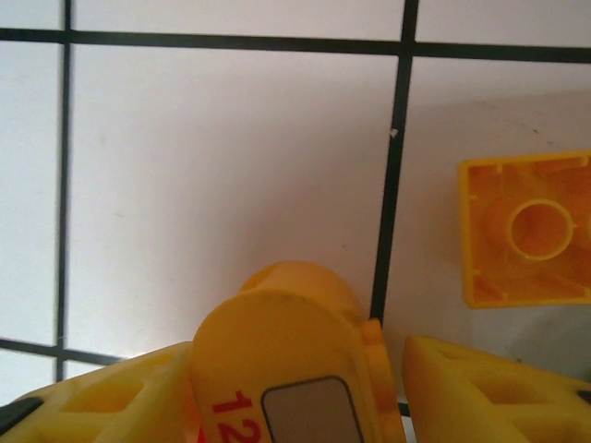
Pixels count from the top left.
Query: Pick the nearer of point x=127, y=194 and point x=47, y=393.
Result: point x=47, y=393
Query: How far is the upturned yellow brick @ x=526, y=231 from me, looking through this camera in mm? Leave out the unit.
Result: 81
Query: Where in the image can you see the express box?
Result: not visible
